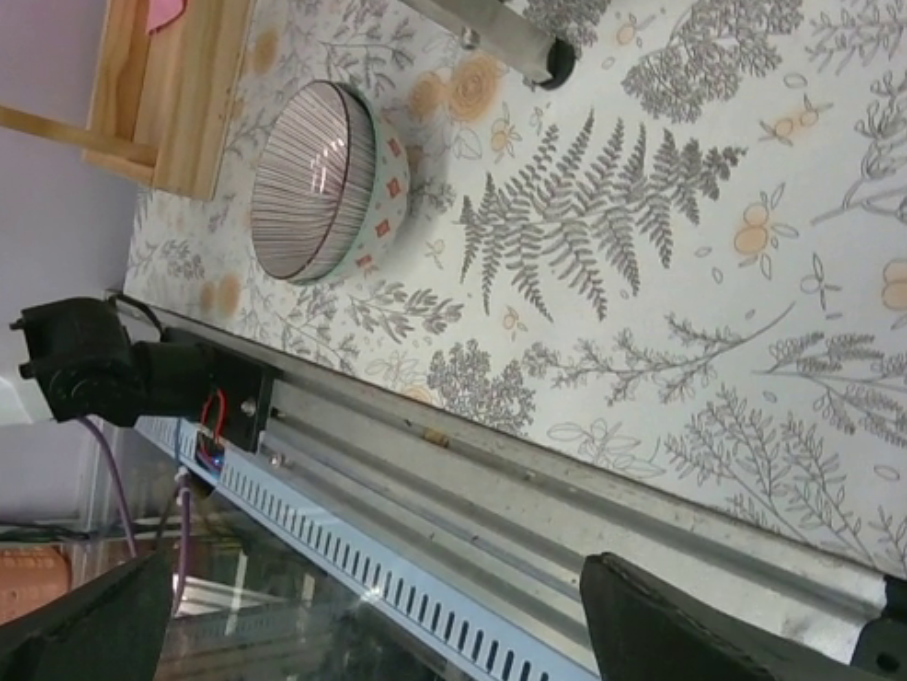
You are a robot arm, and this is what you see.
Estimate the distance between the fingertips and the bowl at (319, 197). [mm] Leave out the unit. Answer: 358
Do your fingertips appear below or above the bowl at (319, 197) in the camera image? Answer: below
